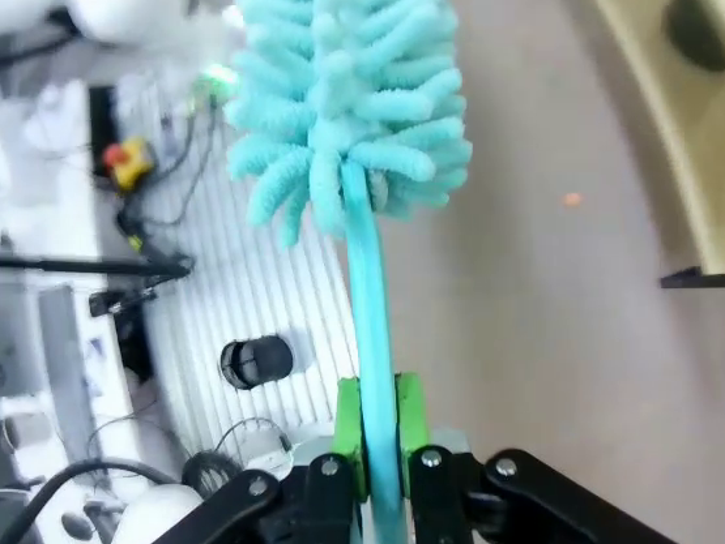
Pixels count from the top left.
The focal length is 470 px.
So how far away from us is the shelf @ column 694, row 127 in this picture?
31.8 cm
From the viewpoint of this shot, is the spot at column 345, row 258 under 30 cm away?
no
Find the difference in distance from the camera, the spot at column 601, row 397 versus the spot at column 674, row 5.
17.1 cm
